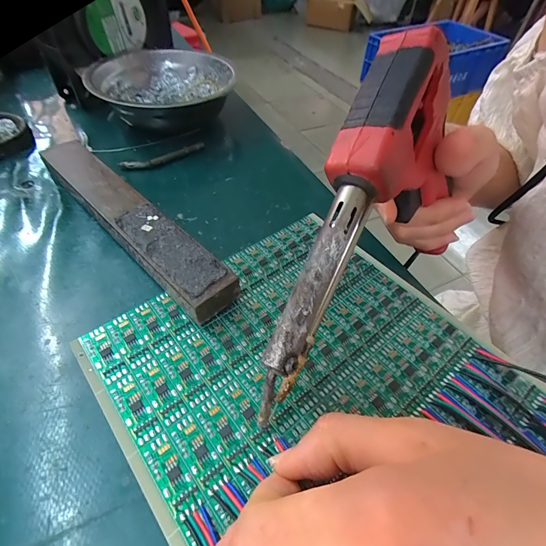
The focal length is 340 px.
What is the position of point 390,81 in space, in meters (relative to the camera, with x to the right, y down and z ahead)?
(0.052, -0.084, 0.147)

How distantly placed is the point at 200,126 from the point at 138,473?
0.875 feet

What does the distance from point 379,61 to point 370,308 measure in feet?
0.399

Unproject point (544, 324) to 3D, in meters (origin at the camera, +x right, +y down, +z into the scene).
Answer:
(0.183, 0.035, 0.227)

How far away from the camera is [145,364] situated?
16.0cm

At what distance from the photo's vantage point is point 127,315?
0.177 meters

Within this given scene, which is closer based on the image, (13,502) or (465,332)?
(13,502)

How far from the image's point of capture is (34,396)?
15.0cm

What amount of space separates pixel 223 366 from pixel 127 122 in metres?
0.238

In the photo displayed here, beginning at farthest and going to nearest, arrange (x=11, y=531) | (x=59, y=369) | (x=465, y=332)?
1. (x=465, y=332)
2. (x=59, y=369)
3. (x=11, y=531)

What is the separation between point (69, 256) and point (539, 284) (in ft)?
1.005

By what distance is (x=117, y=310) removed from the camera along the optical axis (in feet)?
0.591

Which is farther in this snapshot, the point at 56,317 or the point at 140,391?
the point at 56,317

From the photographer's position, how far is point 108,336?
0.169 metres

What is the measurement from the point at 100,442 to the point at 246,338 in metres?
0.076

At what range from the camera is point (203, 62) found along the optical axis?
0.330 meters

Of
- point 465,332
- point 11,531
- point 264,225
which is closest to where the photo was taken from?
point 11,531

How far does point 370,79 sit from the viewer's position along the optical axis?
154 millimetres

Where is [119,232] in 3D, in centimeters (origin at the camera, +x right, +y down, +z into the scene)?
(-8.8, -2.3, 19.4)

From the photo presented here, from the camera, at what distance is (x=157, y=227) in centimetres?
19.3

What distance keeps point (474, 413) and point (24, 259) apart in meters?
0.255

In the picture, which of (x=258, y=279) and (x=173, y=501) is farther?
(x=258, y=279)

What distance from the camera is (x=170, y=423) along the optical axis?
14.4cm
